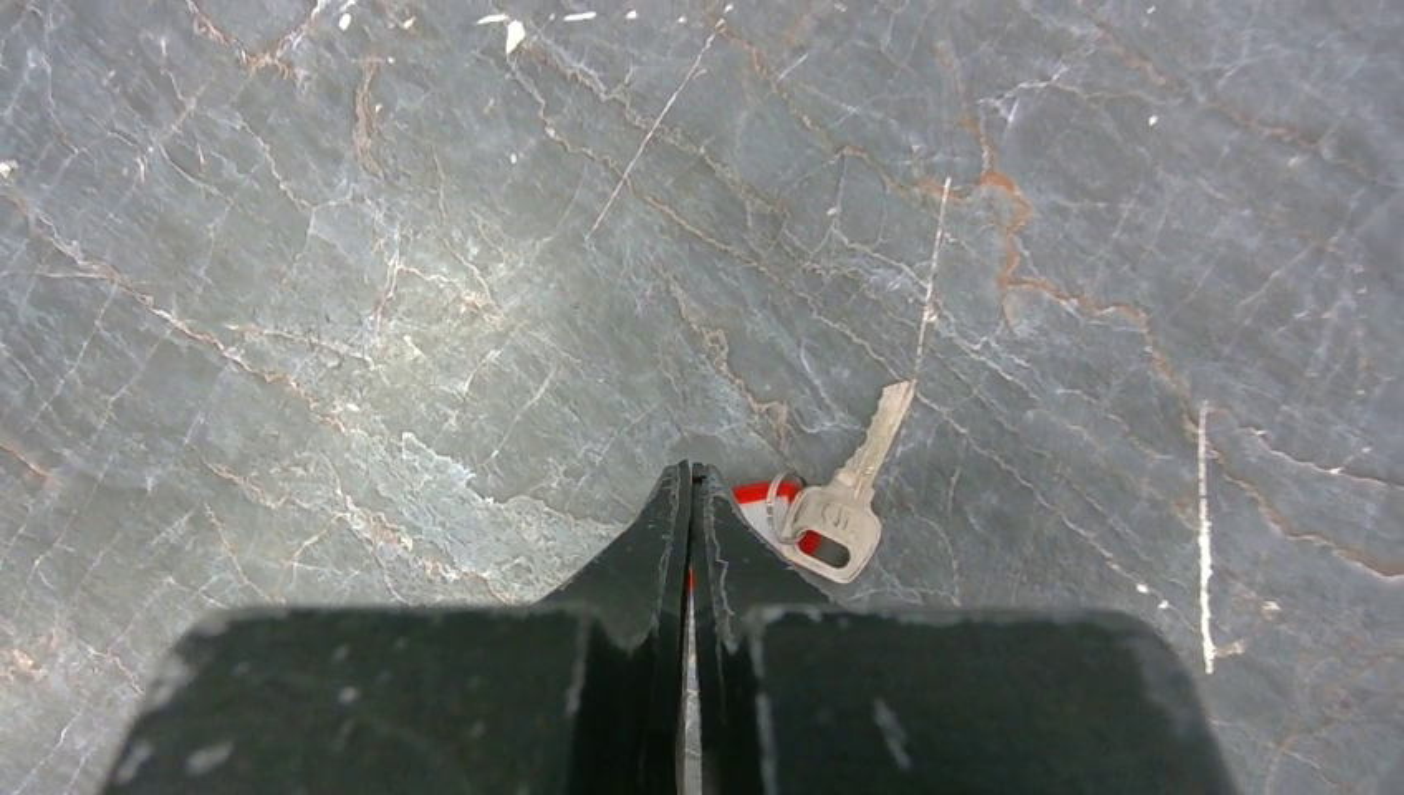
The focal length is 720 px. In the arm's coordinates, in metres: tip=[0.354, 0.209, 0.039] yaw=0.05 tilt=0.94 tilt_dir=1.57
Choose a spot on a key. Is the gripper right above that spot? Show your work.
Key: pixel (831, 530)
Where the gripper would land: (684, 473)
Offset right in the image ≈ 0.037 m
Offset up in the image ≈ -0.014 m
Image right, in the arm's axes = (cos(yaw), sin(yaw)) = (cos(0.05), sin(0.05)) = (0.999, 0.050)
Image up, in the arm's axes = (-sin(yaw), cos(yaw)) = (-0.050, 0.999)
Move = offset right × image right + offset up × image up = 0.037 × (0.999, 0.050) + (-0.014) × (-0.050, 0.999) = (0.038, -0.012) m
Target = tip + move = (0.354, 0.209) + (0.038, -0.012) = (0.392, 0.197) m
Length of the move = √(0.038² + (-0.012)²) = 0.040 m
Lined up (within 0.02 m)? 0.040 ≥ 0.02, so no
